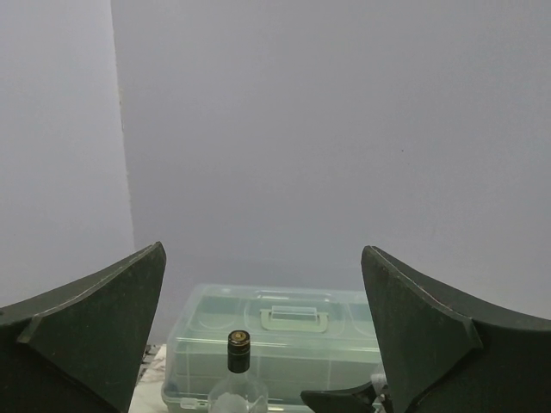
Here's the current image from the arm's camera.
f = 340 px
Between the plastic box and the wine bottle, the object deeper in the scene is the plastic box.
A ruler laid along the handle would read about 11.6 centimetres.
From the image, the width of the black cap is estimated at 2.7 centimetres.
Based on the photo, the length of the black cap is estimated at 5.2 centimetres.
